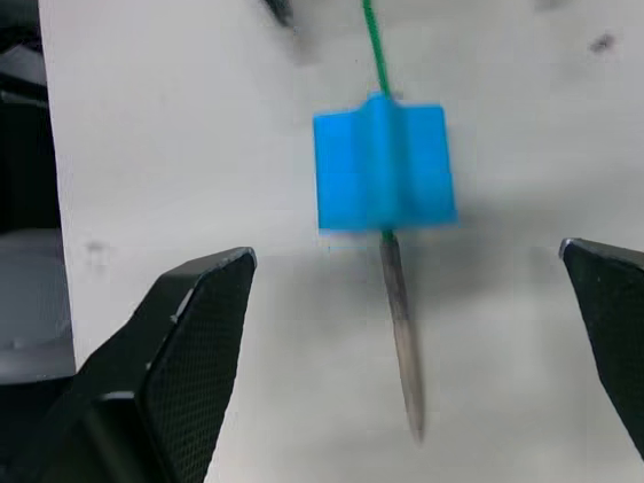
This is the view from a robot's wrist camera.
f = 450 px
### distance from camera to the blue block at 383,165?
About 10.4 cm.

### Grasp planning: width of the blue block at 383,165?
Close to 3.2 cm.

